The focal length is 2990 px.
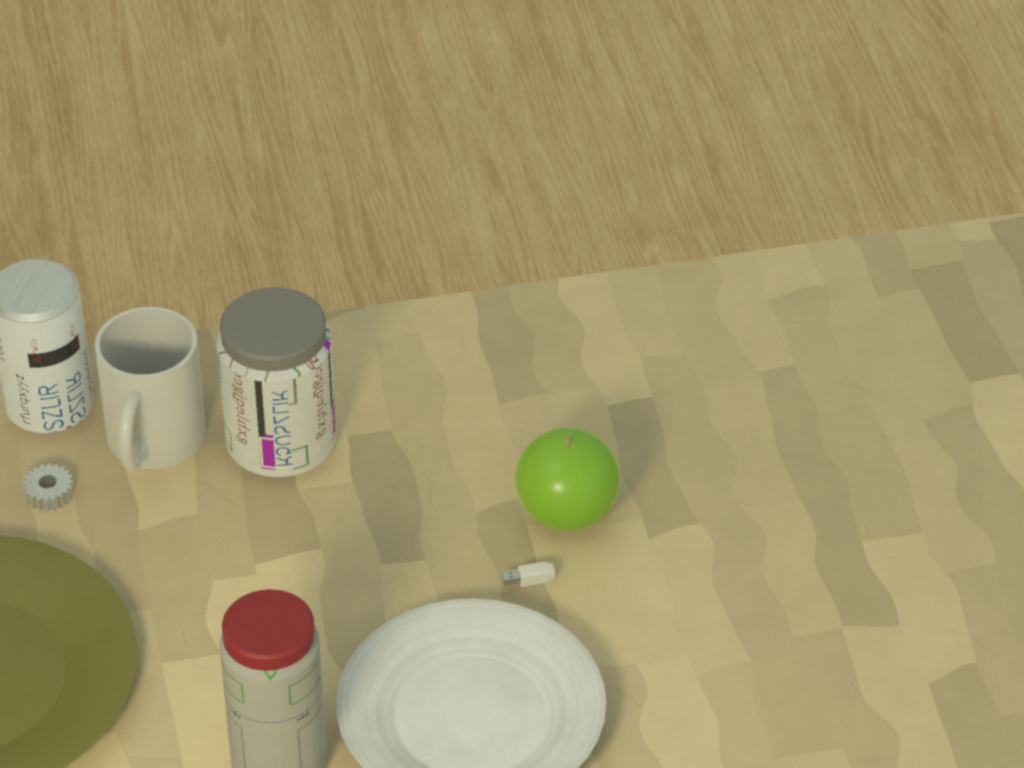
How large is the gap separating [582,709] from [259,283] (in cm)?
159.7

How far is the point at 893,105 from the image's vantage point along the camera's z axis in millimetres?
3774

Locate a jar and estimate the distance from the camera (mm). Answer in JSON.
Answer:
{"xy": [272, 682], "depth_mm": 1890}

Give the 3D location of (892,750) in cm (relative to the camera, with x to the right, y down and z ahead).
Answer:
(25.6, 24.6, 200.9)

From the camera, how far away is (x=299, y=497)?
7.120 feet

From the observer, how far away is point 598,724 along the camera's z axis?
199.9 cm

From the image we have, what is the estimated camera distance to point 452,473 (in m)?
2.19

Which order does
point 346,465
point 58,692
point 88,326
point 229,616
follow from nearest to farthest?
point 229,616, point 58,692, point 346,465, point 88,326

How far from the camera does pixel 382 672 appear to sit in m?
2.04

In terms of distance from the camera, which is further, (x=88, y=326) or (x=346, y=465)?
(x=88, y=326)

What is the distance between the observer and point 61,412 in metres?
2.20

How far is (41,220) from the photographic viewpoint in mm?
3613

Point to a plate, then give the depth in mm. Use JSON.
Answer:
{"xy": [471, 691], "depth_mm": 2038}

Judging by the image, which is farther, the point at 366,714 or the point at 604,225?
the point at 604,225

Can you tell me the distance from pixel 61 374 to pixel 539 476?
0.36 meters

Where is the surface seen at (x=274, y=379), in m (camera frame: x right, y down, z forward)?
(-0.167, -0.003, 2.107)

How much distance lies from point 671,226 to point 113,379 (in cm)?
156.4

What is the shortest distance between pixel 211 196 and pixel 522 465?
1.59 metres

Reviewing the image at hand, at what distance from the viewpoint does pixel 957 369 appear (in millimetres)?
2267
